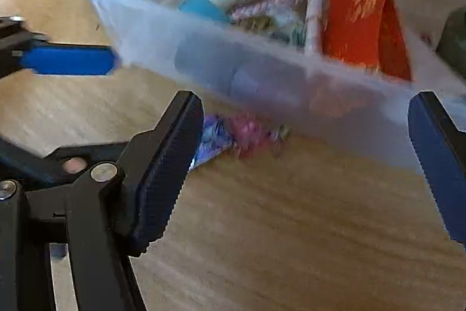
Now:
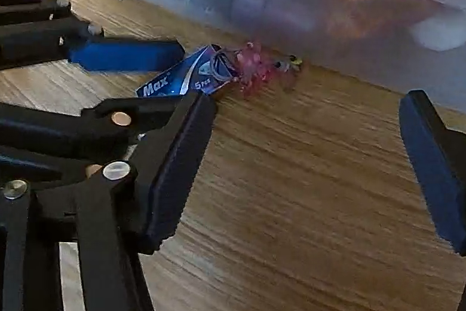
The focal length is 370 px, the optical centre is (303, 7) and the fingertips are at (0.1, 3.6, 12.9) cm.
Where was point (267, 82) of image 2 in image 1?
[260, 148]
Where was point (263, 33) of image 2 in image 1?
[257, 106]
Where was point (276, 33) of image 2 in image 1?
[269, 107]
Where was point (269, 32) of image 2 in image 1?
[263, 106]
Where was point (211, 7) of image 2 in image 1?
[213, 82]
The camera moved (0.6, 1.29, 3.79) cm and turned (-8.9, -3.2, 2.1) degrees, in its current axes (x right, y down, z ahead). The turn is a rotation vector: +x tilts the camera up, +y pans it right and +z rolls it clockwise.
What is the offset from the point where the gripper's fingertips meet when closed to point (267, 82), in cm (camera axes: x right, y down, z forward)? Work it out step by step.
In image 1: (260, 148)
Lens distortion: too large to triangulate
Depth ≈ 17.7 cm
Right of the camera = (x − centre x) × depth / focal length = (267 − 303) × 17.7 / 370 = -1.7 cm
Down from the camera = (y − centre y) × depth / focal length = (82 − 7) × 17.7 / 370 = 3.6 cm
From the fingertips = (right, down, depth) − fingertips = (-1.7, 3.6, 17.7) − (0.1, 3.6, 12.9) = (-1.8, 0.0, 4.8) cm
Between the fingers? no
